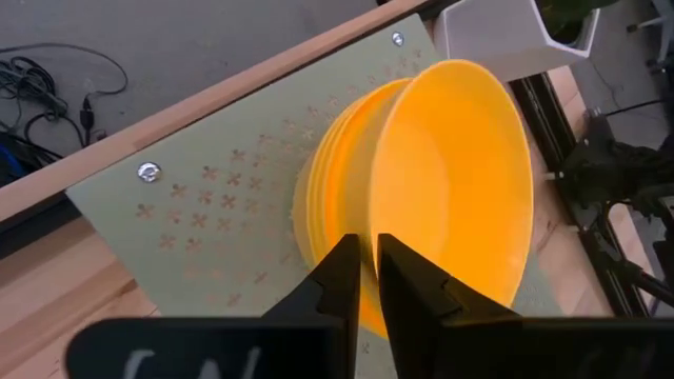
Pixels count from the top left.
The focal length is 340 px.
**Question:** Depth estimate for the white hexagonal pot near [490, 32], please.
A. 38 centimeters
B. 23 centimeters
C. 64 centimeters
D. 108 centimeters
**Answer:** A

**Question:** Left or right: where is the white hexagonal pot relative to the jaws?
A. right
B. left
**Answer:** A

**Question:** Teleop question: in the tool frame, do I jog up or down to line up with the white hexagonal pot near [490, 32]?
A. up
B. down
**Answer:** A

